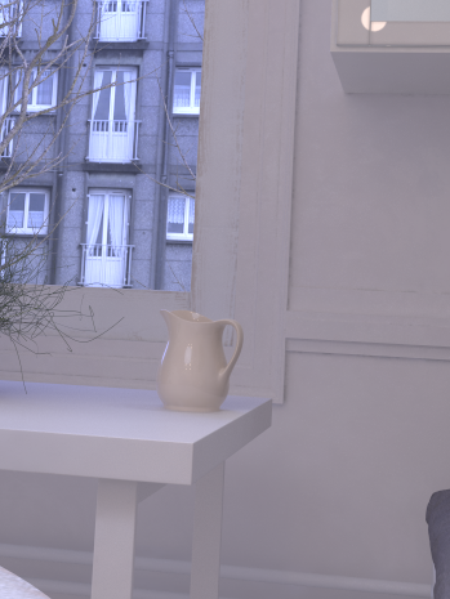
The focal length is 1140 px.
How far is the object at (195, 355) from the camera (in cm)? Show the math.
Opposite edges: (191, 310), (191, 412)
True size ≈ 15.8 cm
Size in pixels = 412 - 310 = 102 px
Depth = focal length * true size / size in pixels = 1140 * 15.8 / 102 = 176.6 cm
